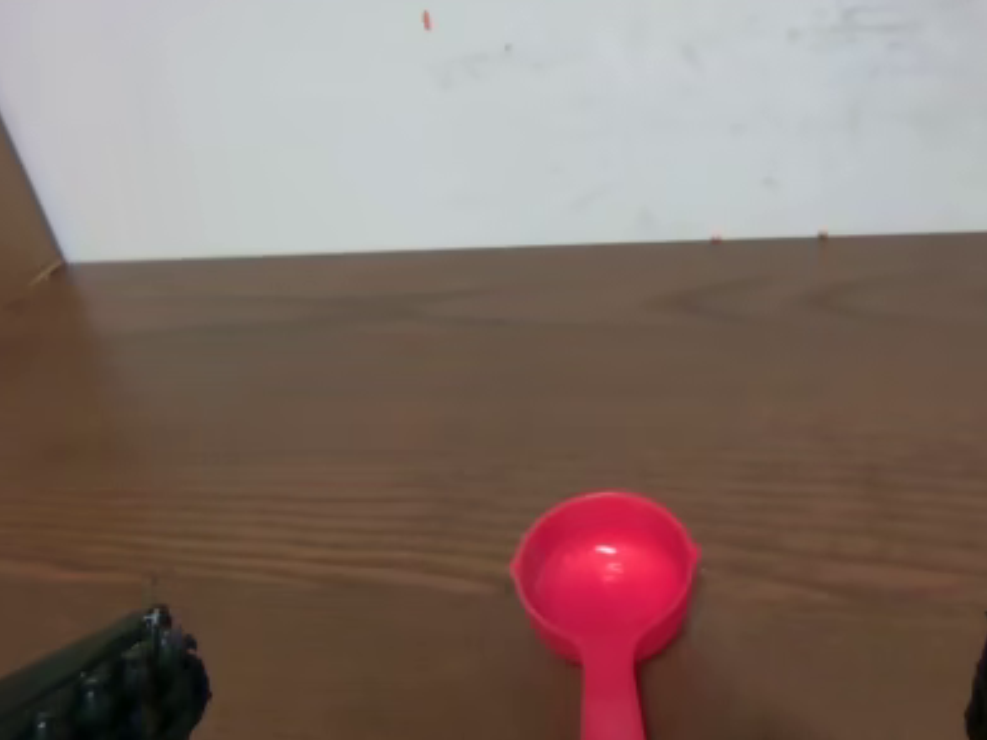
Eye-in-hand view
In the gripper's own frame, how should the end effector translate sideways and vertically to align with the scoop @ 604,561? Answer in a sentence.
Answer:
Aligning the claw with the scoop @ 604,561 in the gripper's frame takes 5 mm right and 129 mm down.
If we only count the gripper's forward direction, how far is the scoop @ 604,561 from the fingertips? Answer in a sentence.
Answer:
In the pointing direction, the distance still to close between the jaws and the scoop @ 604,561 is 179 mm.
